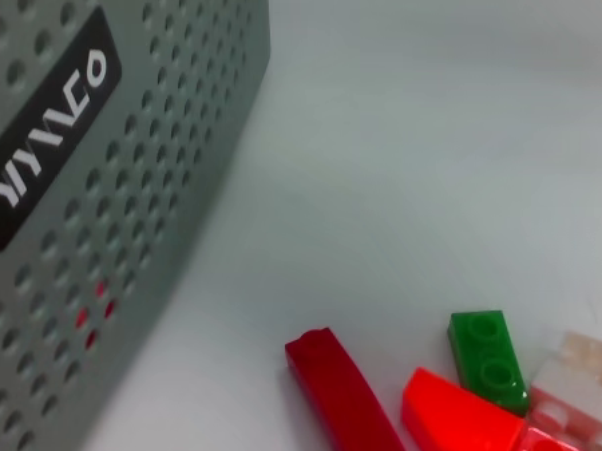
Seen from the camera, the spot at [593, 52] lies at a depth of thirty-four centimetres.
Between the spot at [586, 15] and the spot at [119, 123], the distance is twenty-three centimetres.
Between the spot at [119, 123] and the spot at [400, 359], the one closer to the camera is the spot at [119, 123].
The distance separating the spot at [99, 99] and the spot at [593, 52] is roughly twenty-two centimetres.
The distance from the spot at [293, 224] to the spot at [400, 359] is six centimetres.
The spot at [586, 15] appears at a camera distance of thirty-five centimetres.
The distance from the camera to the spot at [199, 370] is twenty-five centimetres.
Depth comparison of the spot at [99, 99] and the spot at [293, 224]: the farther is the spot at [293, 224].
